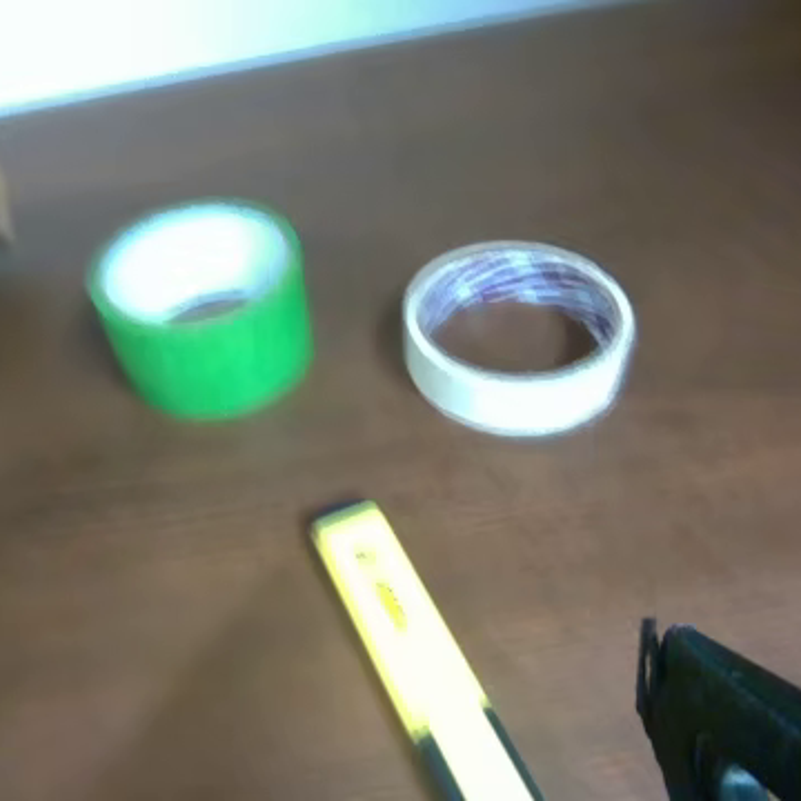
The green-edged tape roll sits two hundred seventy-nine millimetres from the gripper's fingertips.
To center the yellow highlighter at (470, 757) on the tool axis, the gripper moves forty-six millimetres to the right and ninety-seven millimetres down.
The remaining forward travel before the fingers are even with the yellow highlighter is sixty-four millimetres.
